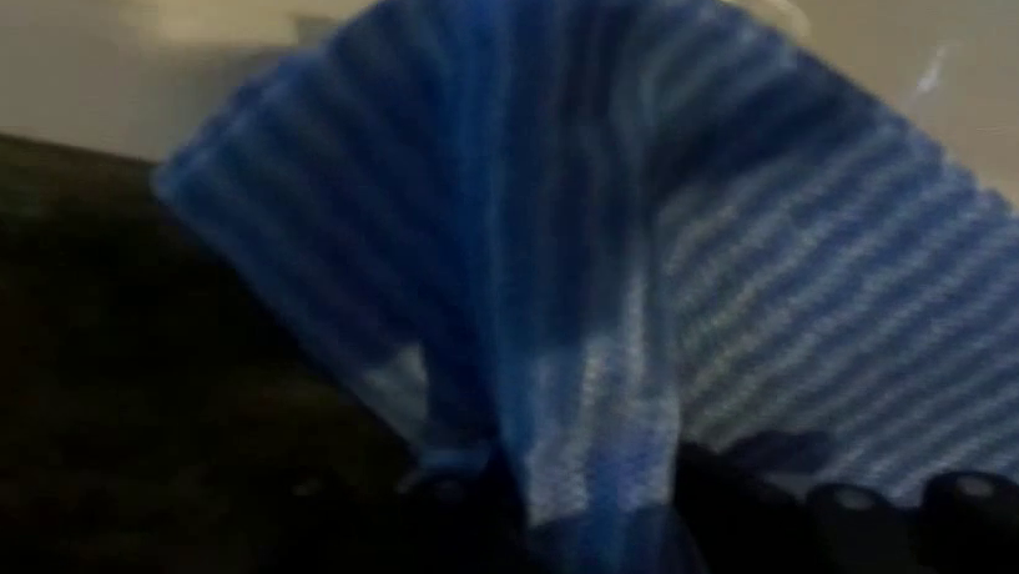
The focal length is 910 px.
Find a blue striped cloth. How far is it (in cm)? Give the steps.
Location: (600, 235)
Edges: (514, 470), (866, 93)
Size in pixels = sqrt((866 - 514)**2 + (470 - 93)**2) = 516 px
True size ~ 8.1 cm
Depth = focal length * true size / size in pixels = 910 * 8.1 / 516 = 14.3 cm
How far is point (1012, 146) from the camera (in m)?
0.194
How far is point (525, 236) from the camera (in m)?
0.135
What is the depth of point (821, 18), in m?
0.187
